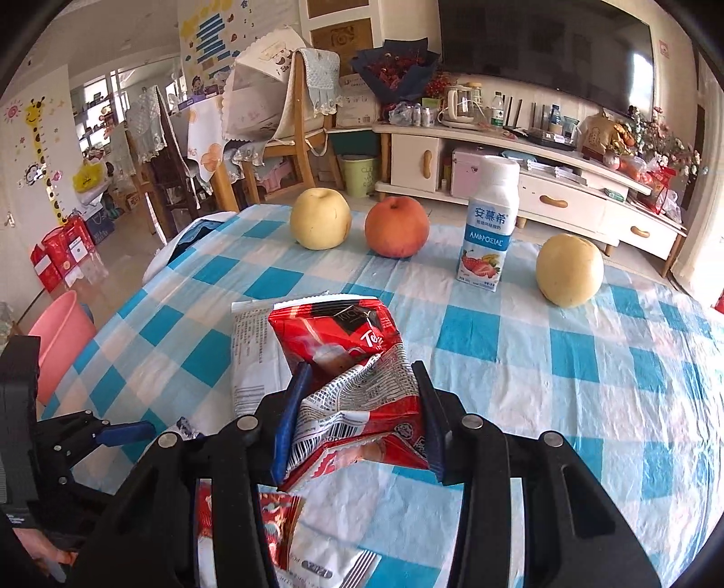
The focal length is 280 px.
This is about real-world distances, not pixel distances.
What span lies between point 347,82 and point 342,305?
1677mm

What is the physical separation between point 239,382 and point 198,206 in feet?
4.817

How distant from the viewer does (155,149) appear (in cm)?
89.0

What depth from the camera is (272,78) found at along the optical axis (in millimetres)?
993

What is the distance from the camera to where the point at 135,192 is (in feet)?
8.082

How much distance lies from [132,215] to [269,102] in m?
2.467

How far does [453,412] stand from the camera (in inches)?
3.17

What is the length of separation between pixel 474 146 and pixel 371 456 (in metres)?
1.415

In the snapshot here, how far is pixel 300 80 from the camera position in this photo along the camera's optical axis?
0.963 metres

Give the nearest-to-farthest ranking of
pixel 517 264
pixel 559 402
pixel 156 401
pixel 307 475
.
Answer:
1. pixel 307 475
2. pixel 559 402
3. pixel 156 401
4. pixel 517 264

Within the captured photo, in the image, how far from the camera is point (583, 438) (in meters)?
0.148

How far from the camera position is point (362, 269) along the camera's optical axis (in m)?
0.326

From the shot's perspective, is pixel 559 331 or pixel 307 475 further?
pixel 559 331

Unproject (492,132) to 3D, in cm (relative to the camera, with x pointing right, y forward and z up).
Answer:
(61.3, 105.5, 79.6)

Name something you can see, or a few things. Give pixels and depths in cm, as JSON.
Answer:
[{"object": "upright yogurt bottle", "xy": [489, 226], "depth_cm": 23.9}, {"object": "crumpled red wrapper", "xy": [358, 394], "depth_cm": 9.2}]

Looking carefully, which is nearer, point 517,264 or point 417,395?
point 417,395

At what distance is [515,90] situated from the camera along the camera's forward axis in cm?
98.3

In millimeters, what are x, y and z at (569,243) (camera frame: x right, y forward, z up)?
(207, 221, 56)
